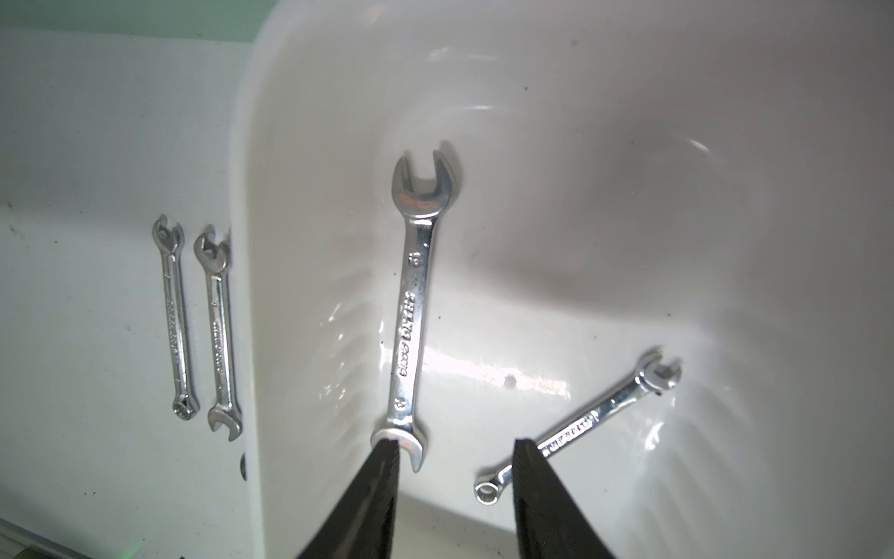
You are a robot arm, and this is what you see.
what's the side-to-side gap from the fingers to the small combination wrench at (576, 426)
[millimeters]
58 mm right
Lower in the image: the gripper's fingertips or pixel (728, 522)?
pixel (728, 522)
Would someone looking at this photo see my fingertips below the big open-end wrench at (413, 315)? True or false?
true
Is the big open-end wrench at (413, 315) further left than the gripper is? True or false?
true
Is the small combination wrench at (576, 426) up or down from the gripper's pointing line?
down
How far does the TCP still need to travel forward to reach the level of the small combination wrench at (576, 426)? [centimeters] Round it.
4 cm
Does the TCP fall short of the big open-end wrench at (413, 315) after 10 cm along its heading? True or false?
false
